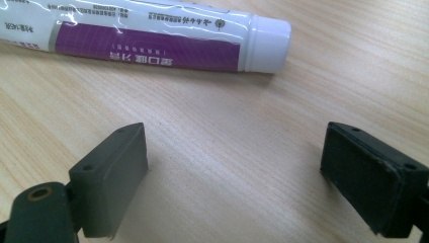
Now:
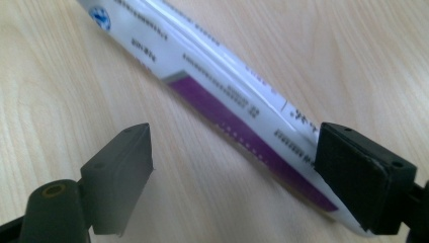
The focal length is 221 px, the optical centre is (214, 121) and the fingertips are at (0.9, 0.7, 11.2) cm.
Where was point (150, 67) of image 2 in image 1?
[34, 41]
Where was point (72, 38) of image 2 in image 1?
out of view
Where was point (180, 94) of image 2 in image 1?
[71, 47]
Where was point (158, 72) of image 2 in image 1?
[41, 39]
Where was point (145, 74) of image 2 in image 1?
[39, 58]
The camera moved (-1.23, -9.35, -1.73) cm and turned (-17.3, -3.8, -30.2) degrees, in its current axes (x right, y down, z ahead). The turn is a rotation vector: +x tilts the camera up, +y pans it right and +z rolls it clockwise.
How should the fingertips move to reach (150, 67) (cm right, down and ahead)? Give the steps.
Match in image 1: (34, 41)
Lens distortion: small
With the camera's turn undone = (34, 41) rotated by (17.3, 3.8, 30.2) degrees = (111, -138)
Shift in y = -138 − 67 = -205 px
Pixels from centre = -138 − 121 = -259 px
Depth = (focal length × move down − pixels from centre × move ahead) ÷ shift = (221 × (-9.35) − (-259) × (-1.73)) ÷ (-205) = (-2066.35 − 448.07) ÷ (-205) = -2514.42 ÷ (-205) = 12.3 cm
Right of the camera = (x − centre x) × depth ÷ focal length = (150 − 214) × 12.3 ÷ 221 = -3.6 cm
Down from the camera = (y − centre y) × depth ÷ focal length = (67 − 121) × 12.3 ÷ 221 = -3.0 cm
Offset = (right, down, depth) − fingertips = (-3.6, -3.0, 12.3) − (0.9, 0.7, 11.2) = (-4.5, -3.7, 1.1) cm
If I closed now, would that point be between the fingertips? no
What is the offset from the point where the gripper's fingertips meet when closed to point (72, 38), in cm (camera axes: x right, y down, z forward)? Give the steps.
Match in image 1: out of view, so can't triangulate
Depth ≈ 12.9 cm
Right of the camera = (x − centre x) × depth ÷ focal length = (72 − 214) × 12.9 ÷ 221 = -8.3 cm
Down from the camera = (y − centre y) × depth ÷ focal length = (38 − 121) × 12.9 ÷ 221 = -4.8 cm
Offset = (right, down, depth) − fingertips = (-8.3, -4.8, 12.9) − (0.9, 0.7, 11.2) = (-9.2, -5.5, 1.7) cm
If I closed now, would that point be between the fingertips? no
